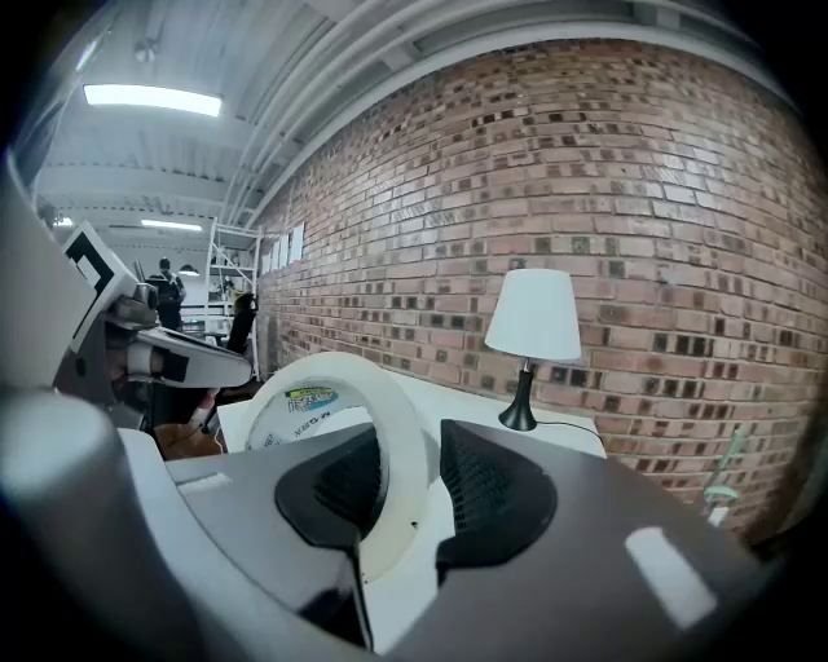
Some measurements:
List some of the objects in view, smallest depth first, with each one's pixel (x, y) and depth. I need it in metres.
white table lamp: [534, 317], 0.331 m
white paper sheet: [298, 233], 1.285 m

